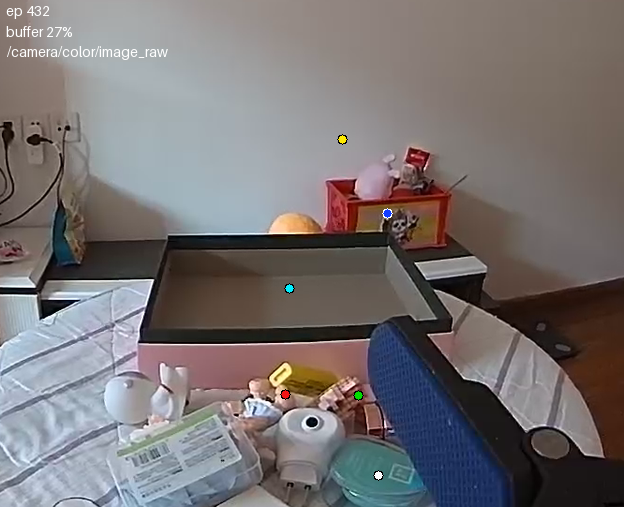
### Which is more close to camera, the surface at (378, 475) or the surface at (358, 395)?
the surface at (378, 475)

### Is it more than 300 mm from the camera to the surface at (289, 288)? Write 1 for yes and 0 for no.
1

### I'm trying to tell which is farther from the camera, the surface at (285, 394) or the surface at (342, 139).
the surface at (342, 139)

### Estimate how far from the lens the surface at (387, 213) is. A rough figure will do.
1629 mm

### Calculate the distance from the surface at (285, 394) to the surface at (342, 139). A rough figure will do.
1404 mm

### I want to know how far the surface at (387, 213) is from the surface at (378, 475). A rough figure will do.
1290 mm

